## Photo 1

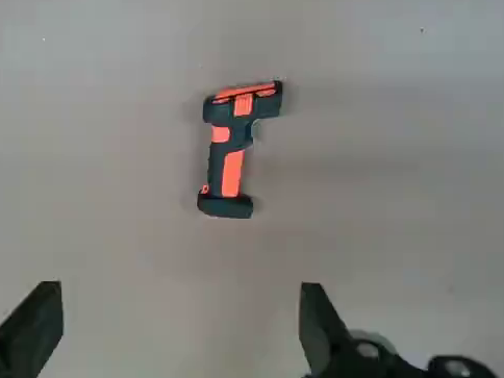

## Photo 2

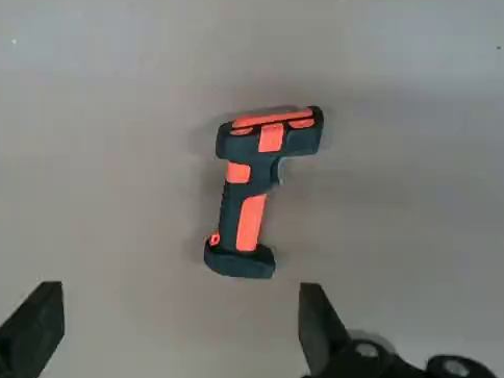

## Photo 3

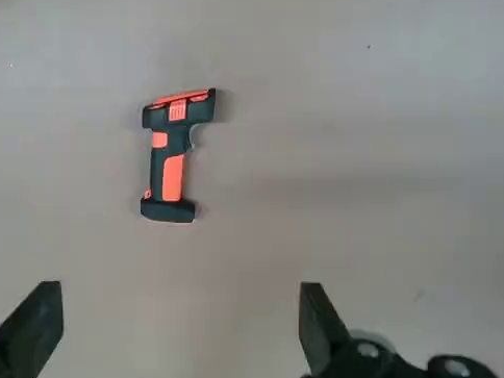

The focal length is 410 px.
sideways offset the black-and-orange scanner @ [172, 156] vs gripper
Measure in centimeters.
left: 4.3 cm
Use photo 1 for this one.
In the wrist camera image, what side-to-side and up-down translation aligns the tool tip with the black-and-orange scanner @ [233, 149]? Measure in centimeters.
right: 4.0 cm, then up: 1.4 cm
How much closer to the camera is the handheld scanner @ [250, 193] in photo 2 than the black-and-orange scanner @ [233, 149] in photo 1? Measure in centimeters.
11.9 cm
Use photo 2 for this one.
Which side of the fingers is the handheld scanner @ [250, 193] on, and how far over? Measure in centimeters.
right: 5.0 cm
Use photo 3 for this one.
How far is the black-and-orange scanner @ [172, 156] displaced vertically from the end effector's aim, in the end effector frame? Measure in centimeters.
up: 0.2 cm
